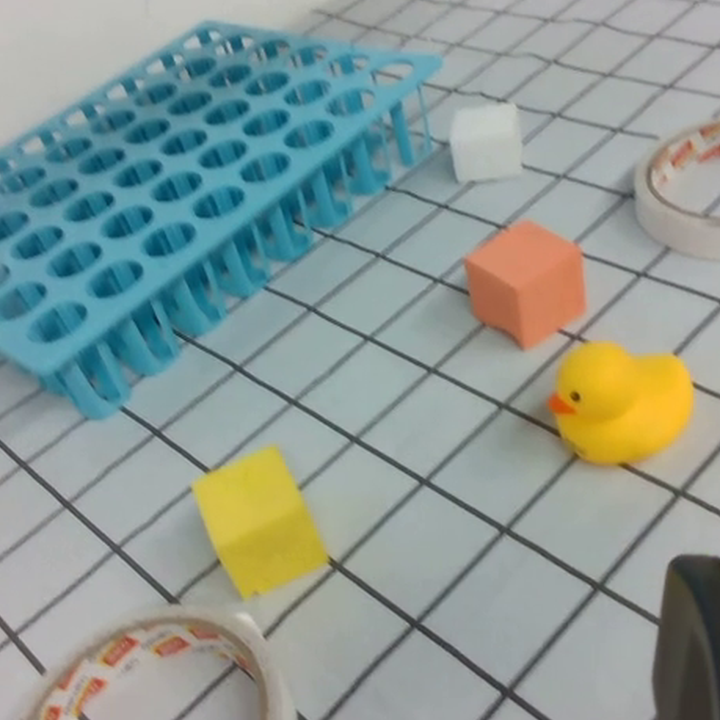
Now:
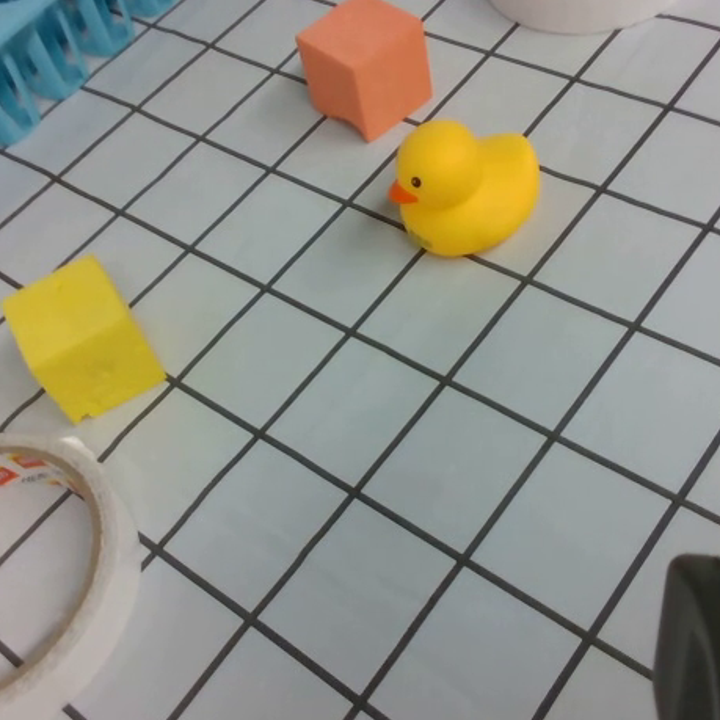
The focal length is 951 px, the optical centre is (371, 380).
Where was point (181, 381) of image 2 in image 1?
[342, 566]
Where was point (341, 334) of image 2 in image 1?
[495, 532]
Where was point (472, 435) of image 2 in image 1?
[626, 645]
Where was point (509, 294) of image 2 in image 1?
[662, 505]
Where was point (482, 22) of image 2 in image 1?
[634, 245]
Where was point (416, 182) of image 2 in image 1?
[575, 396]
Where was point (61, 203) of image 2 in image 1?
[242, 390]
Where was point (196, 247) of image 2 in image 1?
[361, 438]
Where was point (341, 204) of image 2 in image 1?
[497, 406]
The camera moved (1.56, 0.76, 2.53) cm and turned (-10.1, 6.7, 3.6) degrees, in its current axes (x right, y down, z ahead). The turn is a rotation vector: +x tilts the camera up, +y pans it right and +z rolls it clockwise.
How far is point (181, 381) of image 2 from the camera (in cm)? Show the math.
In image 1: (342, 566)
Lens distortion: small
With the camera's turn undone = (342, 566) rotated by (10.1, -6.7, -3.6) degrees = (238, 402)
Parallax in x = 238 − 181 = 57 px
Pixels from centre = 238 − 371 = -133 px
Depth = (focal length × move right − pixels from centre × move ahead) / parallax = (951 × 1.56 − (-133) × 2.53) / 57 = (1483.56 − (-336.49)) / 57 = 1820.05 / 57 = 31.9 cm
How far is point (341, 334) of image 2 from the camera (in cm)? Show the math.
In image 1: (495, 532)
Lens distortion: small
With the camera's turn undone = (495, 532) rotated by (10.1, -6.7, -3.6) degrees = (386, 358)
Parallax in x = 386 − 341 = 45 px
Pixels from centre = 386 − 371 = 15 px
Depth = (focal length × move right − pixels from centre × move ahead) / parallax = (951 × 1.56 − 15 × 2.53) / 45 = (1483.56 − 37.95) / 45 = 1445.61 / 45 = 32.1 cm
